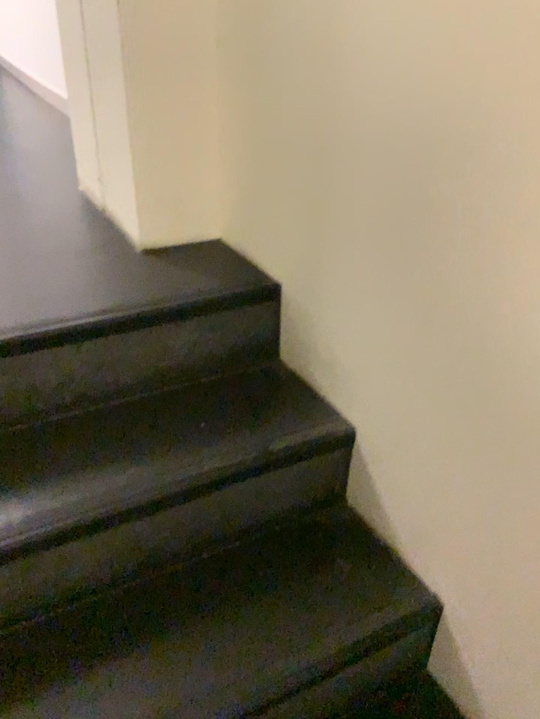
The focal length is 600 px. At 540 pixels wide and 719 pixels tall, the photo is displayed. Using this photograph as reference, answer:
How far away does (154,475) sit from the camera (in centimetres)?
94

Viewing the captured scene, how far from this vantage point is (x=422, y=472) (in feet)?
2.96

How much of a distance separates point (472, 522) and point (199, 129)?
2.98 ft

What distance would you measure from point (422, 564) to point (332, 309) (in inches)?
17.4

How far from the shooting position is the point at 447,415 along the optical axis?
32.2 inches

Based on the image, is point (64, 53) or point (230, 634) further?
point (64, 53)

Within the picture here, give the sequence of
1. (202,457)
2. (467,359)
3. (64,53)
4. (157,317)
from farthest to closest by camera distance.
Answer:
(64,53)
(157,317)
(202,457)
(467,359)

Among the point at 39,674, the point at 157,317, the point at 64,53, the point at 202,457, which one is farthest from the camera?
the point at 64,53

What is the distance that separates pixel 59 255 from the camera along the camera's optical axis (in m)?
1.33

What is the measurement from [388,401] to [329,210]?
0.32 metres

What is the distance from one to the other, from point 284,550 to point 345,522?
125 millimetres

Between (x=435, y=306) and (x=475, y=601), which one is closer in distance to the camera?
(x=435, y=306)

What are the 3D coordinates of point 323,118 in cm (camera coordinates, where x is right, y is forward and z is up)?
(8, 92, 36)

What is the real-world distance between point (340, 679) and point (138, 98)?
1.07 meters

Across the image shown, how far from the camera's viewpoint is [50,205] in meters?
1.65

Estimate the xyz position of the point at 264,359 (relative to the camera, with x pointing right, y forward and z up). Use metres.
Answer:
(-0.01, 1.23, -0.02)

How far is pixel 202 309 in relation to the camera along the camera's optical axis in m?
1.13

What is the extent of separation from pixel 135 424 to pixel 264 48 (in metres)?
0.69

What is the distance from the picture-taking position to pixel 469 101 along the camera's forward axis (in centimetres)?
67

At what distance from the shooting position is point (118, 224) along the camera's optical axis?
1438 mm

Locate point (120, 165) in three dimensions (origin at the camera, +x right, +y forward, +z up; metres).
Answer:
(-0.33, 1.34, 0.41)

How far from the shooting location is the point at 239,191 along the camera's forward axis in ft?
4.01

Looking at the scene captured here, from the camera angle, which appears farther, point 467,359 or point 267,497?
point 267,497
